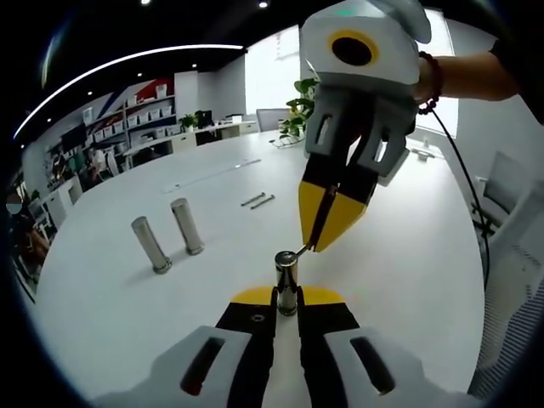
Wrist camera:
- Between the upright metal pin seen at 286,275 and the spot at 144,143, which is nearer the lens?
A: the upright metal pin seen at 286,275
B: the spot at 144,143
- A
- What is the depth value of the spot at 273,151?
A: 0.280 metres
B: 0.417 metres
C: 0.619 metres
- C
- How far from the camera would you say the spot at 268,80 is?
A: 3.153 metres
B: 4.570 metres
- A
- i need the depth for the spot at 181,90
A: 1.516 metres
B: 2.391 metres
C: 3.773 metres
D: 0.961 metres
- C
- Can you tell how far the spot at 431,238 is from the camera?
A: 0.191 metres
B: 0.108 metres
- A
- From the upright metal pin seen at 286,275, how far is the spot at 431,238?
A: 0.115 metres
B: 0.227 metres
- B
